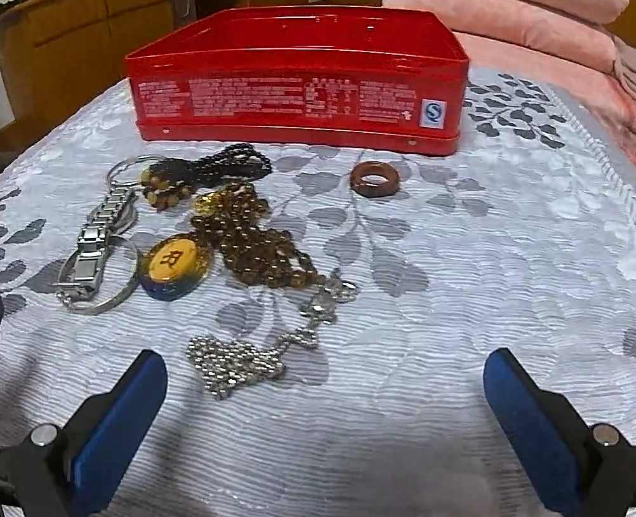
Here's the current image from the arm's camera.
Prompt: what is distance of the surface at 85,342 to the camera
Measure in cm.
Response: Maybe 14.5 centimeters.

Prompt: what is distance of the surface at 223,337 to the camera
Measure in cm.
Response: Maybe 15.0 centimeters.

Prompt: what is distance of the surface at 331,209 to the camera
Measure in cm.
Response: Maybe 21.0 centimeters.

Prompt: what is distance of the surface at 153,508 to the camera
Measure in cm.
Response: Maybe 9.8 centimeters.

